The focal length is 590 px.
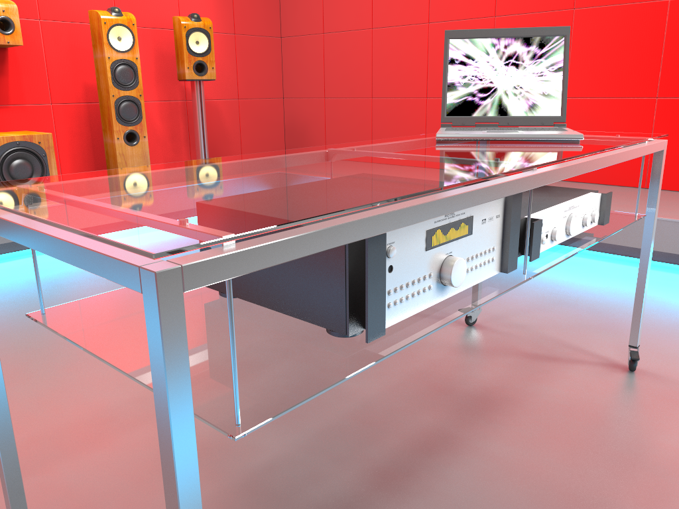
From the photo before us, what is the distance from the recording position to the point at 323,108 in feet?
16.0

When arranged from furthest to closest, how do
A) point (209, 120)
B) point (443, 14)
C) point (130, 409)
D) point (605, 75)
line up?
point (209, 120) → point (443, 14) → point (605, 75) → point (130, 409)

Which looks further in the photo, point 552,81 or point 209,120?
point 209,120

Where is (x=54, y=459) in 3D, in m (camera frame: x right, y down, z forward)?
(-0.66, 0.47, 1.36)

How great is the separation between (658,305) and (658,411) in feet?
2.81

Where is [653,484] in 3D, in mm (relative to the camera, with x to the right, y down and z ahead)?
(666, 489, 1248)

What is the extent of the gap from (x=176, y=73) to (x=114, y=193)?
12.8ft

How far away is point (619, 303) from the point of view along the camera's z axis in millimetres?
2287

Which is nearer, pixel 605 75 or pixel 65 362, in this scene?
pixel 65 362

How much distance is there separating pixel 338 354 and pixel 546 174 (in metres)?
0.52

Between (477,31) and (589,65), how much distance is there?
2119mm

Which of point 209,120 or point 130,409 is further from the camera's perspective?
point 209,120

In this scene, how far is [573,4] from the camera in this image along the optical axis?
11.2 ft

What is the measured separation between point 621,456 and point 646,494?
13 cm

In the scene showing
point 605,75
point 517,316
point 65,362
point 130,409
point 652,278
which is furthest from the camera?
point 605,75

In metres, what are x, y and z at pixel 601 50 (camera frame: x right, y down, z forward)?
(1.49, -1.16, 3.36)

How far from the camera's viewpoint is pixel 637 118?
10.9 ft

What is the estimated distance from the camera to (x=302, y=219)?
60 cm

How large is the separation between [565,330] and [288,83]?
371 centimetres

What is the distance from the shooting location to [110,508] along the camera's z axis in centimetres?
120

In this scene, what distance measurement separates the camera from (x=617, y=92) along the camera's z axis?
11.0ft

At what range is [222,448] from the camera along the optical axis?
1.40m

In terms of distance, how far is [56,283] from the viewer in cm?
262
